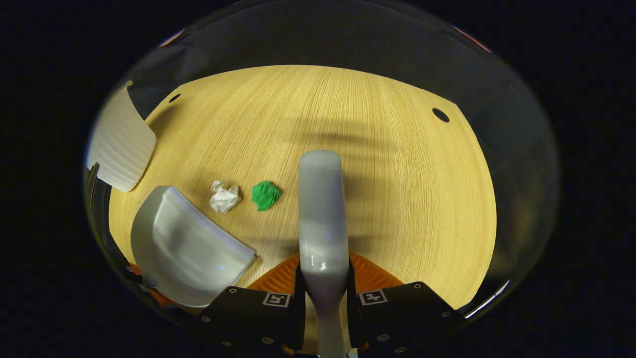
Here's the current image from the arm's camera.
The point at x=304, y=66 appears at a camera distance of 13 inches.
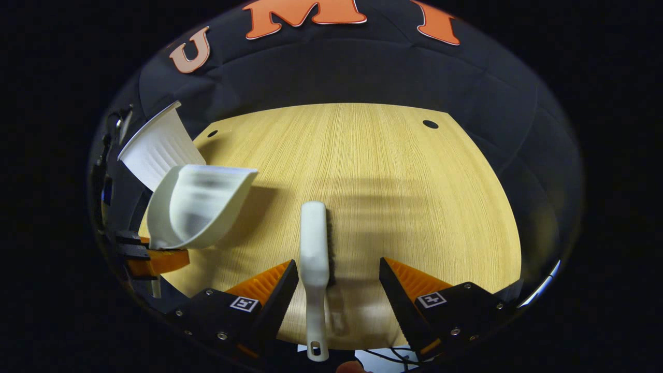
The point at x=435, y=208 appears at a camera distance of 11 inches.
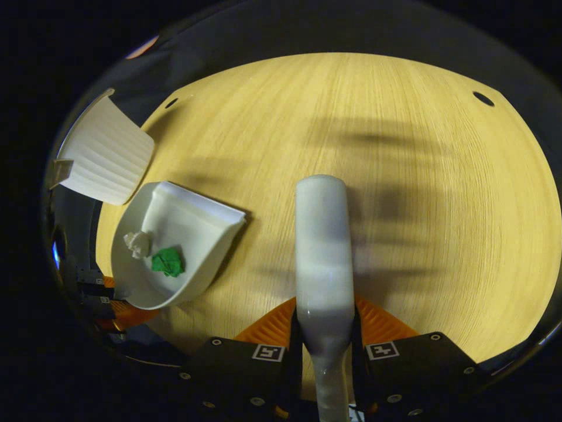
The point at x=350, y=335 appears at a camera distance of 3 inches.
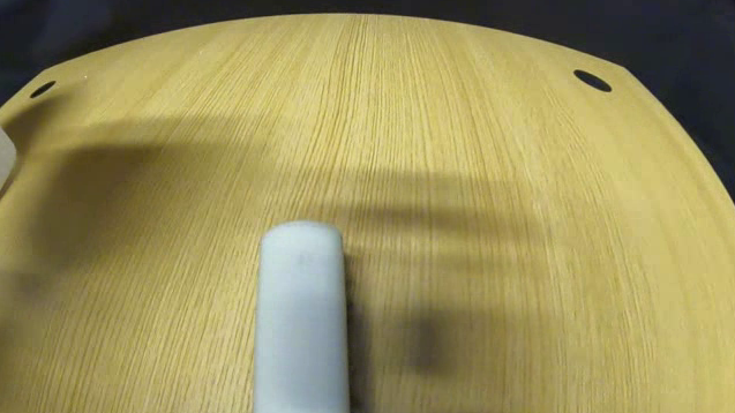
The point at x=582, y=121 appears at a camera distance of 13 inches.
